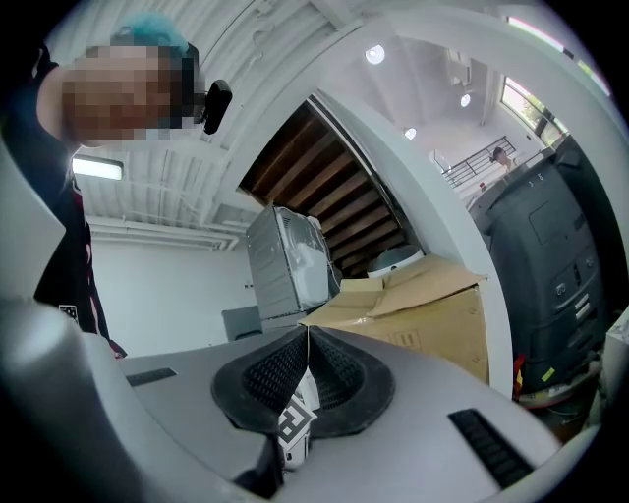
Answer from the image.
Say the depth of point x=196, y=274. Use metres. About 1.96 metres.
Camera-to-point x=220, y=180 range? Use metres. About 1.37 metres.
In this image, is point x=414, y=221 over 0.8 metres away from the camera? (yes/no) Yes.
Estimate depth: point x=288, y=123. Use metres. About 1.29 metres.
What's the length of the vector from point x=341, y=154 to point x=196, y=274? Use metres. About 2.64 metres.
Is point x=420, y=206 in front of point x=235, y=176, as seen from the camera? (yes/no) Yes.
